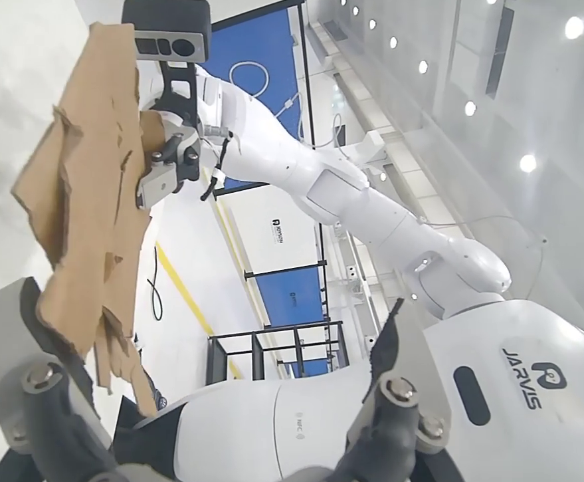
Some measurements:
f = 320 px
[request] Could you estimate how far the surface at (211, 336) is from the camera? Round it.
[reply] Roughly 2.5 meters.
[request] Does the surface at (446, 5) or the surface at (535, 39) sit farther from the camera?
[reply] The surface at (446, 5).
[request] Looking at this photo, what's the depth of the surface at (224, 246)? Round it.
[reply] Roughly 3.6 meters.
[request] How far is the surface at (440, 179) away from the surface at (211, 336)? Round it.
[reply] Roughly 4.8 meters.
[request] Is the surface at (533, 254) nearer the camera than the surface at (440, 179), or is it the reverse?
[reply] The surface at (533, 254).
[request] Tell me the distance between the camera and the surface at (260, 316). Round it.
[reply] Roughly 4.2 meters.
